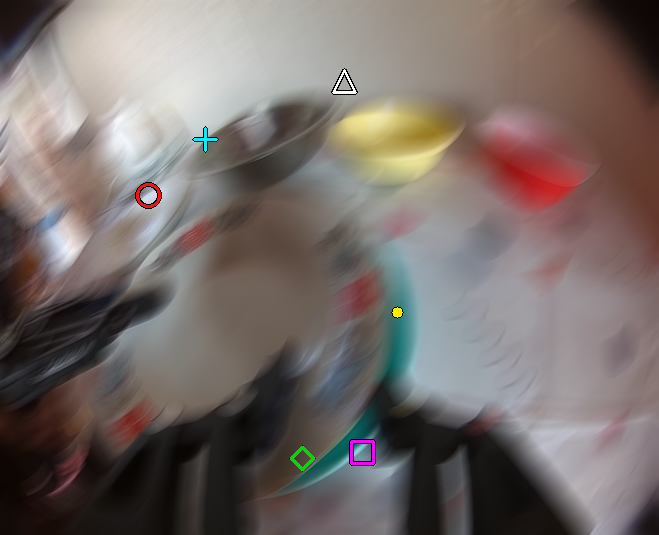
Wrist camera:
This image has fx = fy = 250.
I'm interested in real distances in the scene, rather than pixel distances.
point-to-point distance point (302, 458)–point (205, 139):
13.8 in.
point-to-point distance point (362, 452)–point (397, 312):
3.1 in.
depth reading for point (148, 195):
11.4 in.
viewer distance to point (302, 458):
3.1 in.
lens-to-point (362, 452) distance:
4.3 in.
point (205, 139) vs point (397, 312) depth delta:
5.1 in.
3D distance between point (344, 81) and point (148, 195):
13.3 in.
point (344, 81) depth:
11.2 in.
